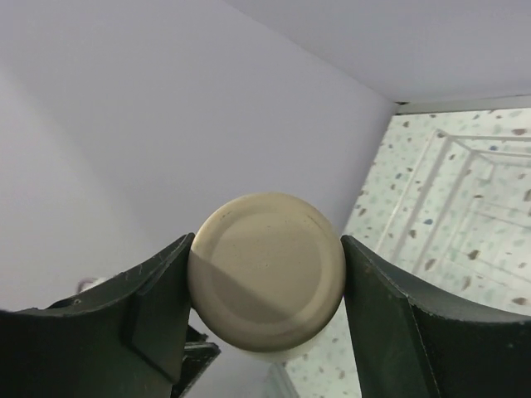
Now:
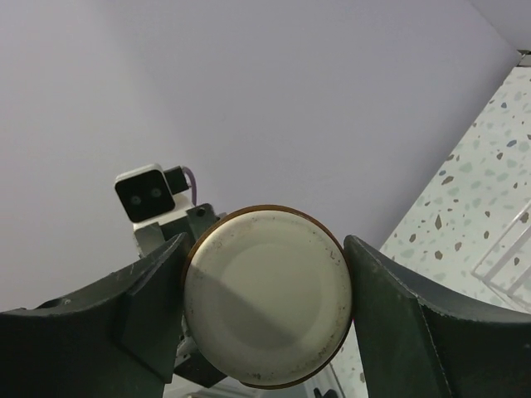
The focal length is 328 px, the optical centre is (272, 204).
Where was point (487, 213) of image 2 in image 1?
[390, 235]
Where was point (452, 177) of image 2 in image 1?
[365, 209]
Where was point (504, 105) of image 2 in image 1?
[390, 146]
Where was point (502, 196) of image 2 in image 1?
[398, 218]
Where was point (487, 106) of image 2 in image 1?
[380, 148]
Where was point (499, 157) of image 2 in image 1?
[392, 188]
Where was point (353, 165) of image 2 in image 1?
hidden
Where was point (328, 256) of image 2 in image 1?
moved
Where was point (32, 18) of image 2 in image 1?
out of view
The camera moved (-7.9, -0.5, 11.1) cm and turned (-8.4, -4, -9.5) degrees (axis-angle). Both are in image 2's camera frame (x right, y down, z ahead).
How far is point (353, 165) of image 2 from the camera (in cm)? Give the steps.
In image 1: hidden, so can't triangulate
Depth ~ 68.4 cm
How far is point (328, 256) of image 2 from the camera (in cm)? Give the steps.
In image 1: it moved, so can't triangulate
Depth ~ 12.2 cm
